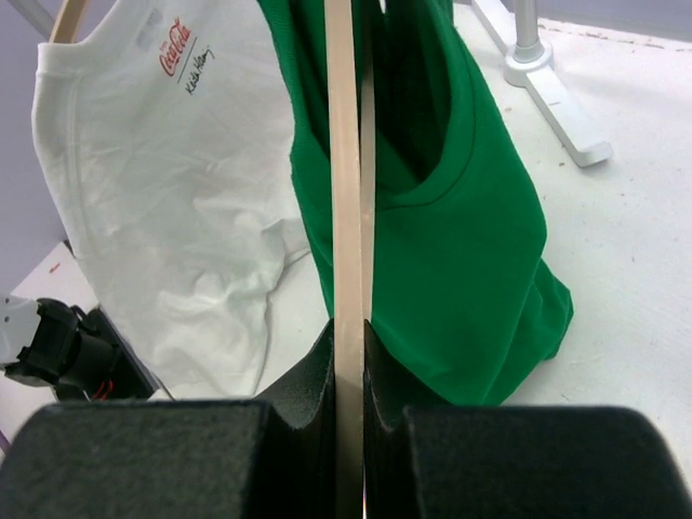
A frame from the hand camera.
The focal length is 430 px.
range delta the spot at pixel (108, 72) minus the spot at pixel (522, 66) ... -0.137 metres.
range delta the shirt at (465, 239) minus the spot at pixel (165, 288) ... -0.254 metres.
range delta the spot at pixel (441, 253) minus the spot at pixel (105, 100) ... -0.167 metres.
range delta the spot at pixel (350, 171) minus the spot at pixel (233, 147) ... -0.414 metres.
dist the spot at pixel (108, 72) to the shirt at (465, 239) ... 0.366 metres.
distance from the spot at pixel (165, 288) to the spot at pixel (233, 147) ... 0.185 metres.
